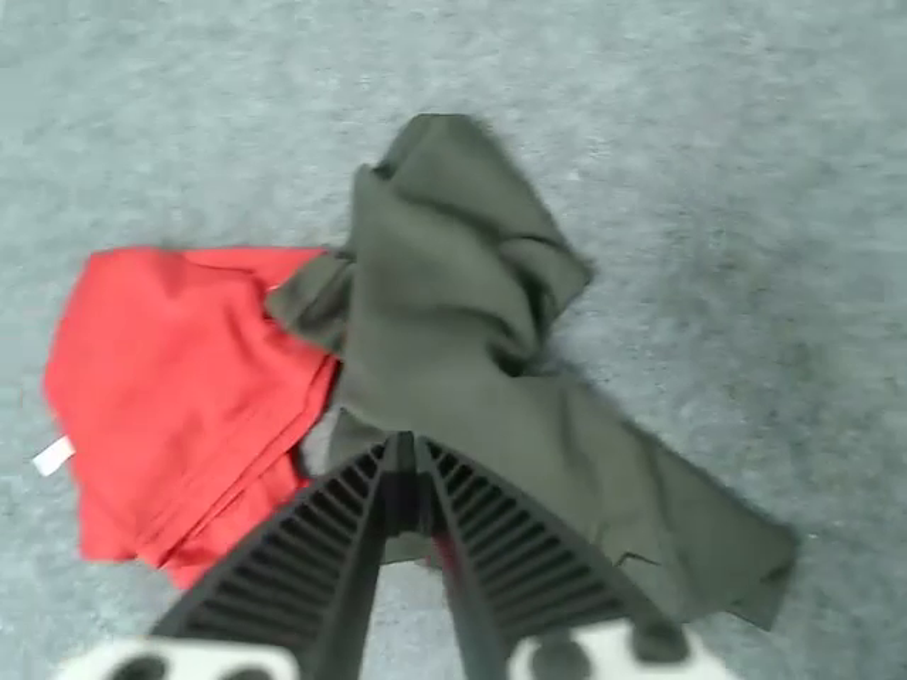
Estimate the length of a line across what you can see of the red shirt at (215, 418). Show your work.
True span ≈ 13.9 cm
Edges: (54, 417), (317, 419)
Span in pixels = sqrt((317 - 54)^2 + (419 - 417)^2) = 263 px
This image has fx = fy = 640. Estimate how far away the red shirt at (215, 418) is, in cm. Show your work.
Distance from the camera = focal length * true span / span in pixels = 640 * 13.9 / 263 = 33.8 cm
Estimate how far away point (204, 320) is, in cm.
33.3
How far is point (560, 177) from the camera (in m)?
0.339
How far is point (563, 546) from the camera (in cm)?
9.4
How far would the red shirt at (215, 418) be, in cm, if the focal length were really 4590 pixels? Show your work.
Distance from the camera = focal length * true span / span in pixels = 4590 * 13.9 / 263 = 242.6 cm
